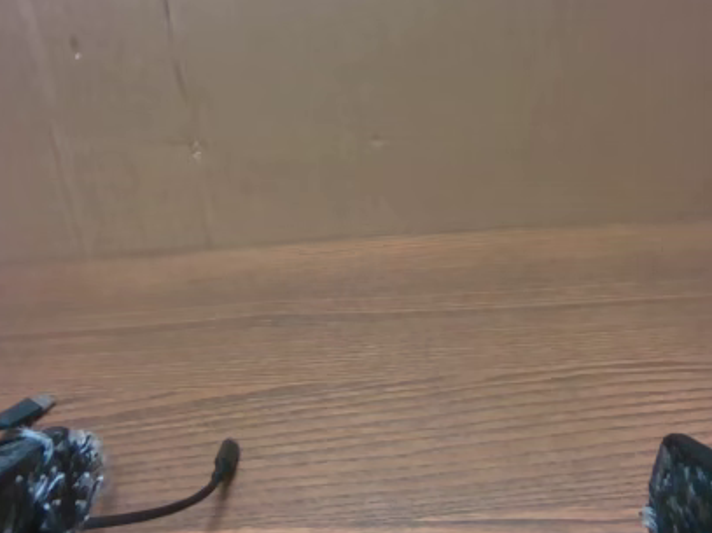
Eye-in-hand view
distant one of point (72,364), point (109,77): Point (109,77)
point (338,278) distance from lens: 559 mm
point (627,311) or point (147,532) in front: Point (147,532)
point (104,343) z-depth: 491 mm
